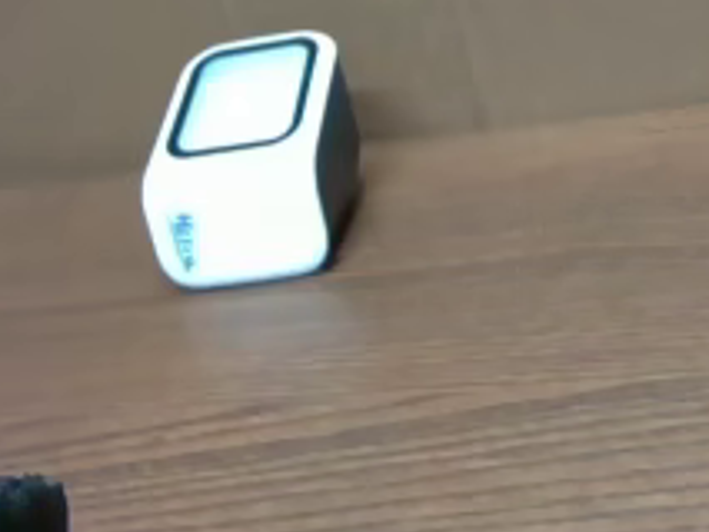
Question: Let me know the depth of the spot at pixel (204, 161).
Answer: 21.8 inches

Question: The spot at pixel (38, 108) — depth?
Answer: 30.2 inches

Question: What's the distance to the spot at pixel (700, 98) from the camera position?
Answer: 23.7 inches

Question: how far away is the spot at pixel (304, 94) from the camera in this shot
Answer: 22.2 inches

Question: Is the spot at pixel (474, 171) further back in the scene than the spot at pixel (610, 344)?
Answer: Yes

